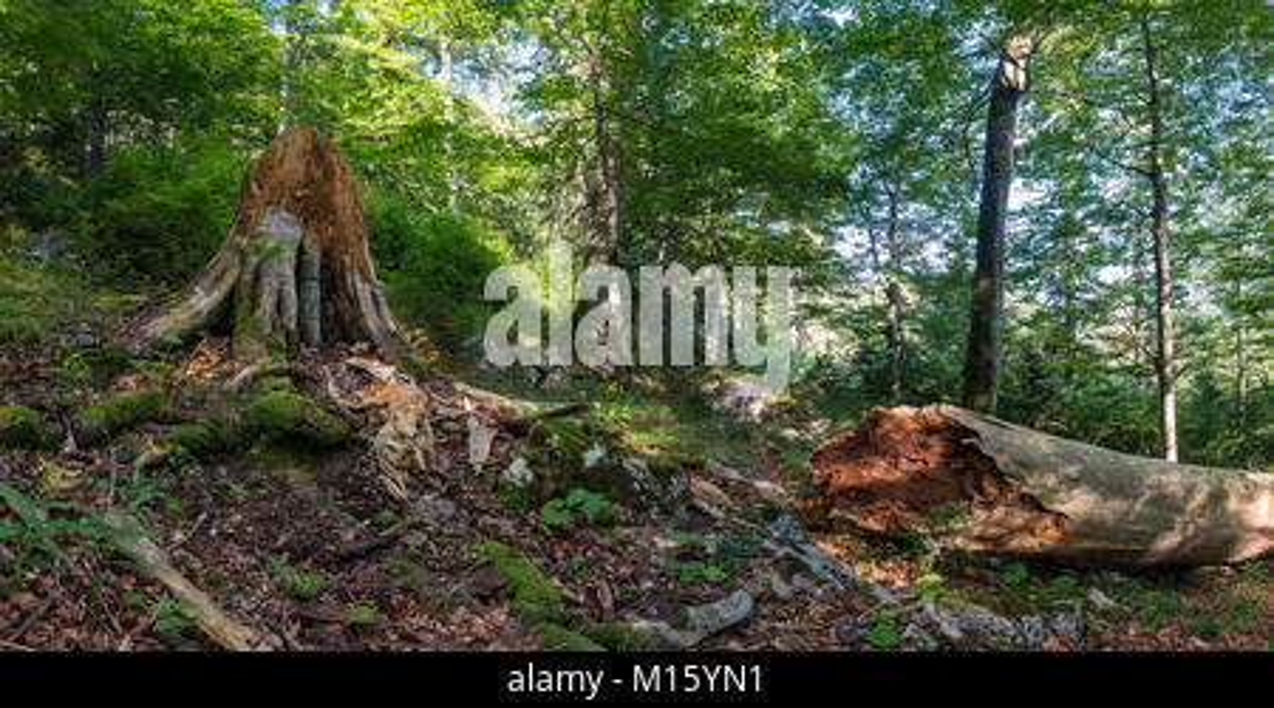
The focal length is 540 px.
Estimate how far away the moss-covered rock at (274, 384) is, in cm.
435.7
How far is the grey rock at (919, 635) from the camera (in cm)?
348.2
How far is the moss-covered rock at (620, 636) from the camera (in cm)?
293.9
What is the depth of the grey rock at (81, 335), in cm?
440.6
